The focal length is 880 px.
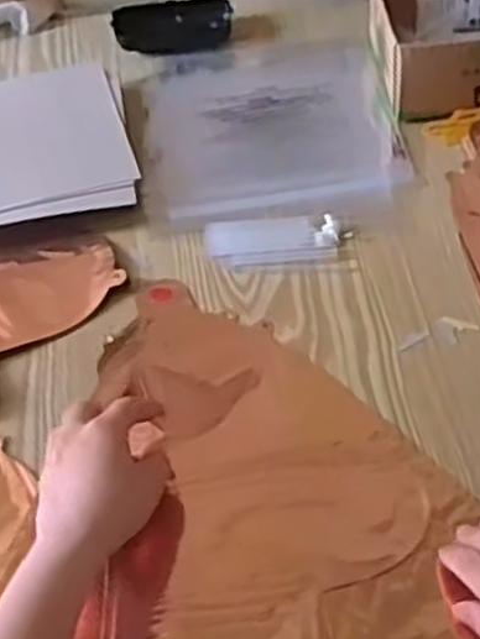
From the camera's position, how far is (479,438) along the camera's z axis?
55.8cm

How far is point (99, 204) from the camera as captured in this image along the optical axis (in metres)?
0.724

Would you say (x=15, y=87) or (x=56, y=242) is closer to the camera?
(x=56, y=242)

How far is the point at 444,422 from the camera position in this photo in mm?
571

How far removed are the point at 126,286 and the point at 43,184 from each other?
130mm

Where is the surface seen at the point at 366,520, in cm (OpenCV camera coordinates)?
(7.9, 12.6, 53.3)

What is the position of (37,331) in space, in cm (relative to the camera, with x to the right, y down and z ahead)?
(-14.7, 1.1, 65.7)

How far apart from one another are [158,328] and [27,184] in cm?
19.3

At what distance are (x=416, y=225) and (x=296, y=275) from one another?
107 mm

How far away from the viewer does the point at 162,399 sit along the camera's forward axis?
58.8 centimetres

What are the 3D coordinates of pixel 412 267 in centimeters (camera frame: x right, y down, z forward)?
(13.2, -3.9, 66.7)

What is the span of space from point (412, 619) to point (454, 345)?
0.207 m

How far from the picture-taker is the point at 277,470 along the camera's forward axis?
0.562 meters

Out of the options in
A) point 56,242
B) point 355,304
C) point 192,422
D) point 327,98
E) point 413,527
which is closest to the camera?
point 413,527

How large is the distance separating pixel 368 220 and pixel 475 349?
0.494 feet

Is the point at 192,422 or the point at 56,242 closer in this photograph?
the point at 192,422

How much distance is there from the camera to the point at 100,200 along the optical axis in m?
0.724

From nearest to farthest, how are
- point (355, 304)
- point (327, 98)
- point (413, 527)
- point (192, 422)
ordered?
1. point (413, 527)
2. point (192, 422)
3. point (355, 304)
4. point (327, 98)

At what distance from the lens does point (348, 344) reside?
62.5cm

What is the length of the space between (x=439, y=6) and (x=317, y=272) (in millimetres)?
316

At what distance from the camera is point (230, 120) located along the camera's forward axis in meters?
0.790

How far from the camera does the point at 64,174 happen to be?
74.4cm
